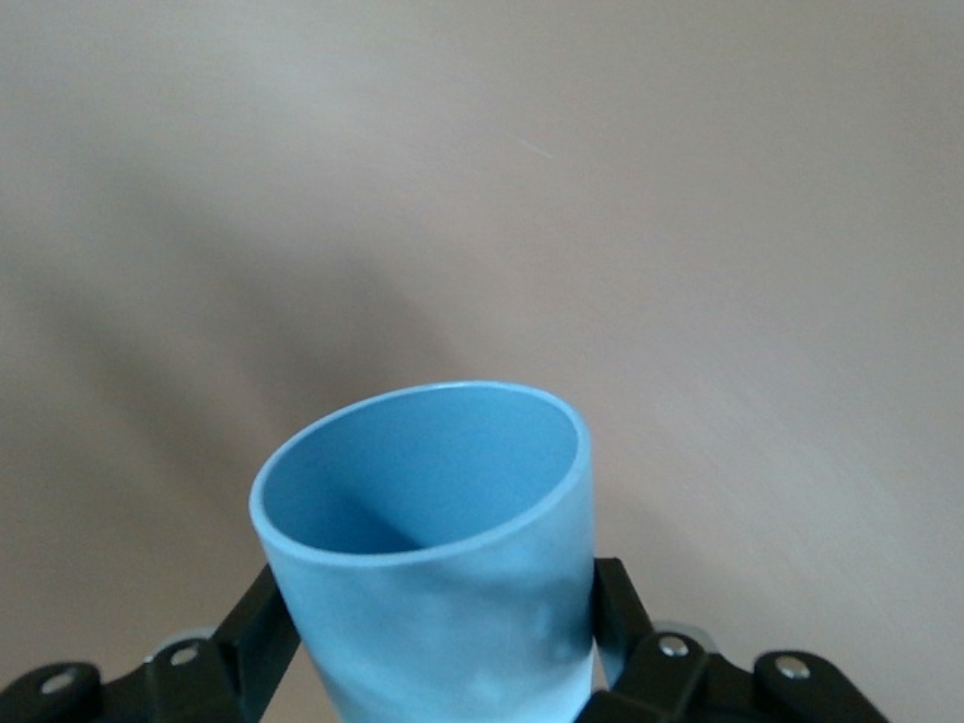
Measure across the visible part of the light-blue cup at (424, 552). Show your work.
Actual size ≈ 7.4 cm
Endpoints: (265, 552), (592, 552)
Size in pixels = 592 - 265 = 327 px
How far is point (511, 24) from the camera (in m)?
0.313
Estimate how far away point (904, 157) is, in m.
0.294
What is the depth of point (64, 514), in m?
0.353
